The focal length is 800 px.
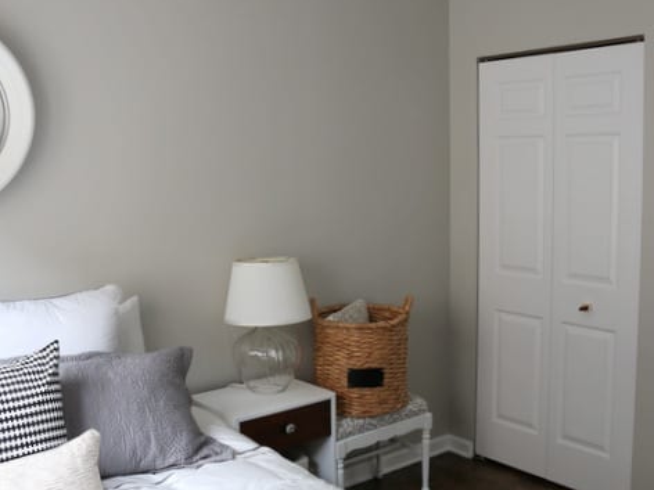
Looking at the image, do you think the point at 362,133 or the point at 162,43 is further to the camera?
the point at 362,133

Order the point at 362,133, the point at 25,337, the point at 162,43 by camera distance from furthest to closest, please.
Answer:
the point at 362,133 → the point at 162,43 → the point at 25,337

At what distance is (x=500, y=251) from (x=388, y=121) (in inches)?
31.8

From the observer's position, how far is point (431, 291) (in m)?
3.95

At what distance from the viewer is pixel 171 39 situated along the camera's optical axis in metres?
2.98

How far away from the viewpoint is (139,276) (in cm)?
297

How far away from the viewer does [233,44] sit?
315 centimetres

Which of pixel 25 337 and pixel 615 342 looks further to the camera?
pixel 615 342

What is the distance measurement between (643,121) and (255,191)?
157cm

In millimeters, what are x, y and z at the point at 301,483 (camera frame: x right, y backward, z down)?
(-69, -2156, 643)

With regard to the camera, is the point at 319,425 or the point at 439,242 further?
the point at 439,242

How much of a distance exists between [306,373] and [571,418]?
3.94 ft

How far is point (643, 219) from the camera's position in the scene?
10.5 feet

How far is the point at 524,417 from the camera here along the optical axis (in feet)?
12.3

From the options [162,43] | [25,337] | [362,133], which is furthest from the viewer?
[362,133]

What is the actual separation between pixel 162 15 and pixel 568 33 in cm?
168

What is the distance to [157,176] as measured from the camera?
9.81ft

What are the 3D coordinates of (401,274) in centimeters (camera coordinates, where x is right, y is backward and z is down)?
(35, -381, 14)

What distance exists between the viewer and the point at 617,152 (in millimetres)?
3269

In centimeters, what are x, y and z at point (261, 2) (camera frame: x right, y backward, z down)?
(-26, -321, -97)

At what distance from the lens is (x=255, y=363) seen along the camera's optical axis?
3084mm

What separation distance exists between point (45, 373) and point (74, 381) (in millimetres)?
151

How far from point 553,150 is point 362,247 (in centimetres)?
95
